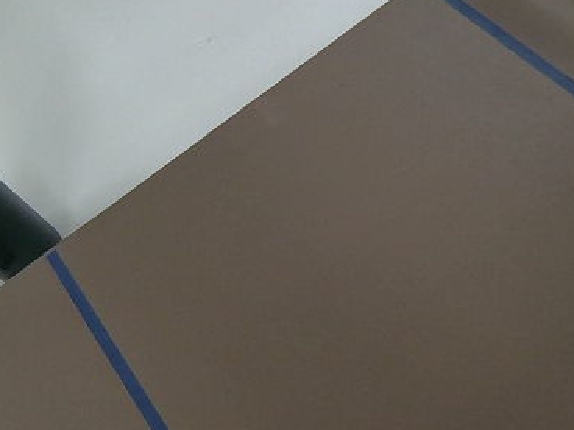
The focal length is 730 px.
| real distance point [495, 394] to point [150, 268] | 277 millimetres. |
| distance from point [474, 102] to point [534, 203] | 102 millimetres. |
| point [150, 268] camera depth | 573 millimetres. |
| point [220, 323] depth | 535 millimetres. |
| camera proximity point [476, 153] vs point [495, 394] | Point [495, 394]. |
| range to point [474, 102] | 576 millimetres. |
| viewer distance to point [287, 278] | 540 millimetres. |
